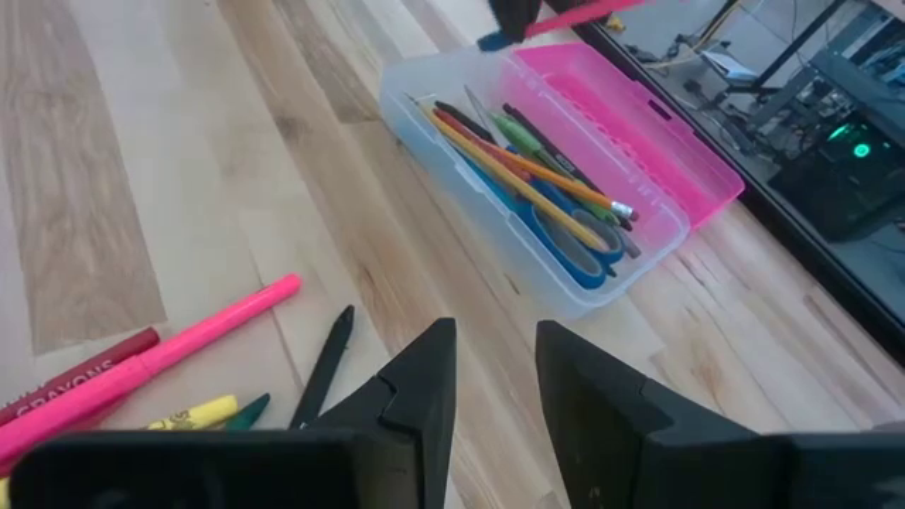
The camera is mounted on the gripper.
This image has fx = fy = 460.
If this photo were flipped top to bottom, which half would the pink marker at <95, 395> appear in, left or right?
left
Which side of the pink marker at <95, 395>, left or right in the image, would need padding to protect it from a sideways knock against the black pen at <321, 366>?
right
Which side of the image is free of the yellow marker at <202, 416>, left or right?
right
